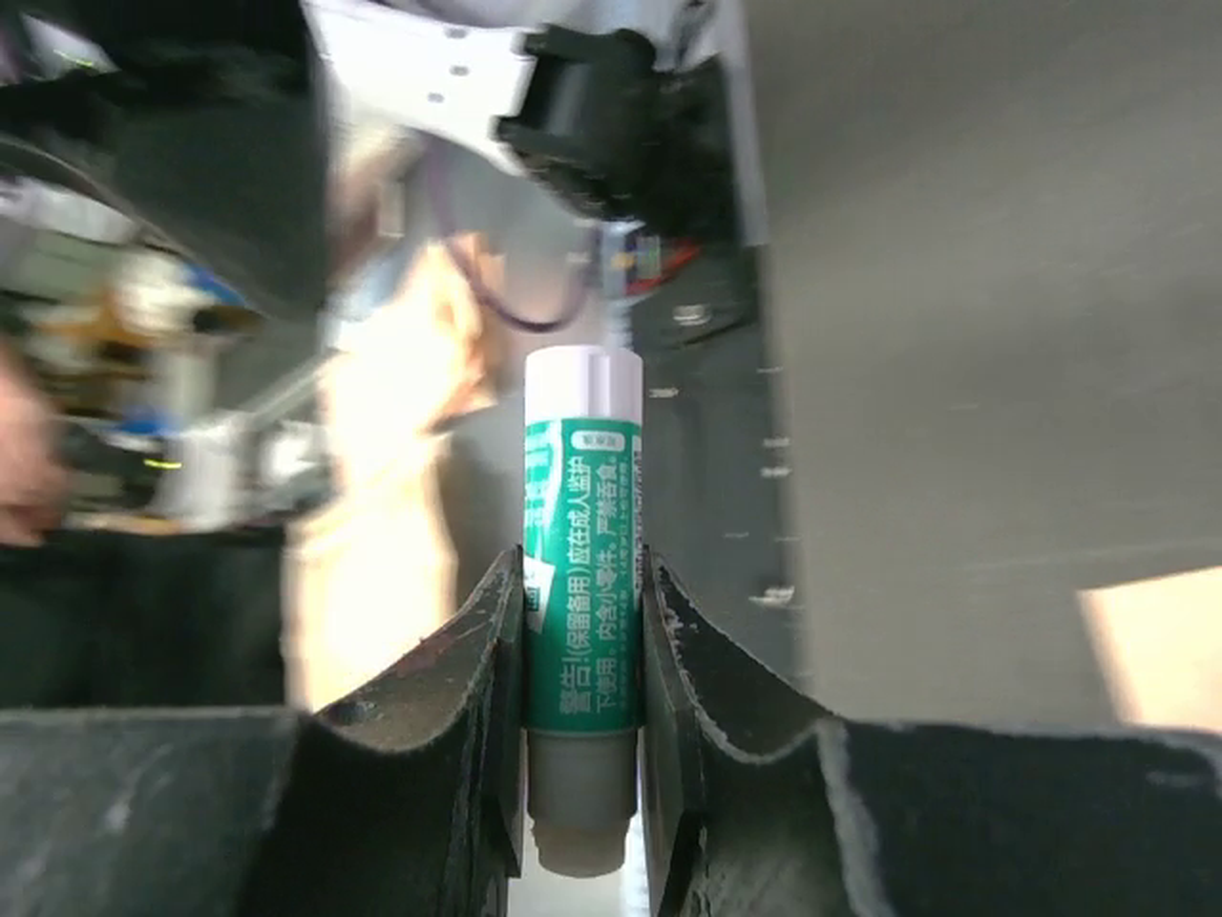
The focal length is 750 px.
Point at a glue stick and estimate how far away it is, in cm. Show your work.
Location: (583, 558)
Edge pixels: (583, 346), (583, 875)
Size in the image = 875 - 346 = 529 px
Real size ≈ 8.1 cm
Depth = focal length · real size / size in the image = 750 · 8.1 / 529 = 11.5 cm
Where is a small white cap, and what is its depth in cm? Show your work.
Location: (569, 851)
Edge pixels: (537, 850), (625, 850)
Size in the image = 625 - 537 = 88 px
Real size ≈ 1.3 cm
Depth = focal length · real size / size in the image = 750 · 1.3 / 88 = 11.1 cm
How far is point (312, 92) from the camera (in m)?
0.181
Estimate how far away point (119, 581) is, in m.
0.885
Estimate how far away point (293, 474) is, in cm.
86.3
